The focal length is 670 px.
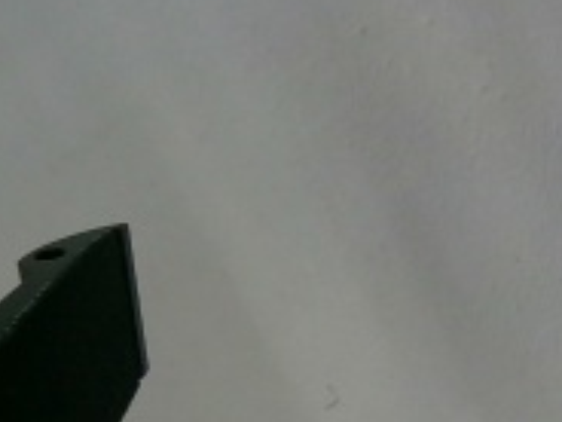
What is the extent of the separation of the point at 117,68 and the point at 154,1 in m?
0.023

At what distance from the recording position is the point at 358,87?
200 millimetres

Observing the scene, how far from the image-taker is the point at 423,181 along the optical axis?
8.00 inches

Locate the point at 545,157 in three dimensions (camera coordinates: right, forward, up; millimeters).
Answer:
(82, 198, 17)

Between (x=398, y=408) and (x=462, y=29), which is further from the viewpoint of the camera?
(x=398, y=408)

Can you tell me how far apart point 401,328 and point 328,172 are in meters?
0.056

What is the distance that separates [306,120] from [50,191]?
0.267ft

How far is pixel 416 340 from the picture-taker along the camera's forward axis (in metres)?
0.213

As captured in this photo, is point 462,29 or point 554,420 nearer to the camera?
point 462,29

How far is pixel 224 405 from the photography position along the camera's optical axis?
223mm

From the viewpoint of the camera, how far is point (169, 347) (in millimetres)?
221

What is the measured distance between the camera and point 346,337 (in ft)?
0.706

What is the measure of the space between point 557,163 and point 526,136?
1.3cm

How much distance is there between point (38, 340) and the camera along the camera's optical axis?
0.256 ft

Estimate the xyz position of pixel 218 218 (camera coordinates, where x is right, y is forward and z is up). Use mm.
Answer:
(-19, 212, -2)

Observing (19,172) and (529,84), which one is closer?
(529,84)

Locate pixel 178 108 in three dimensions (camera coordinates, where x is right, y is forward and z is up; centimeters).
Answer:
(-3.0, 20.6, 3.1)

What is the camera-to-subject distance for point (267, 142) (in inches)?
8.10

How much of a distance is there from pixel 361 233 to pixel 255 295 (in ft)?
0.129

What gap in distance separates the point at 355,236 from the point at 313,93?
0.152ft

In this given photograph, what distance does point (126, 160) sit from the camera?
0.211 m
